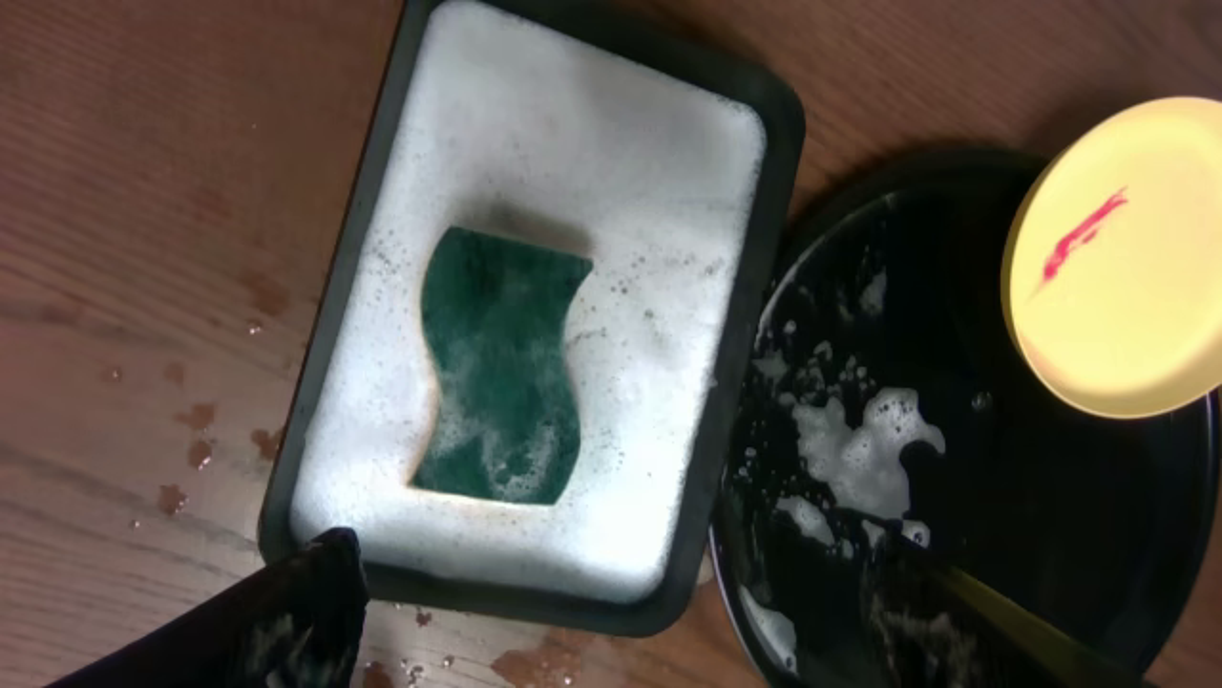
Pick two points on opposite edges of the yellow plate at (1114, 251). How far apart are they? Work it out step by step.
True size ≈ 17.5 cm
Opposite edges: (1112, 117), (1112, 415)
Size in the image = 415 − 117 = 298 px
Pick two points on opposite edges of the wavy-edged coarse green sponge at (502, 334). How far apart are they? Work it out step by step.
True size ≈ 11.4 cm
Opposite edges: (492, 497), (509, 242)
Size in the image = √((509 − 492)² + (497 − 242)²) = 256 px
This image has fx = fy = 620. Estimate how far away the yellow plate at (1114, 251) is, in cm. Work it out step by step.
Distance = focal length × true size ÷ size in the image = 620 × 17.5 ÷ 298 = 36.4 cm
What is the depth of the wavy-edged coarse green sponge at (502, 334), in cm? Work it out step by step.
Distance = focal length × true size ÷ size in the image = 620 × 11.4 ÷ 256 = 27.6 cm
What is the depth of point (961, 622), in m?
0.071
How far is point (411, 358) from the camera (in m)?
0.278
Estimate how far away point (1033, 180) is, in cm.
36.1
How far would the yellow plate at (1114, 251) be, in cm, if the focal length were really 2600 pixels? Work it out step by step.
Distance = focal length × true size ÷ size in the image = 2600 × 17.5 ÷ 298 = 152.7 cm
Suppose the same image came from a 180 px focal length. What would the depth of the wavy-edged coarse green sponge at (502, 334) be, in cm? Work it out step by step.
Distance = focal length × true size ÷ size in the image = 180 × 11.4 ÷ 256 = 8.0 cm
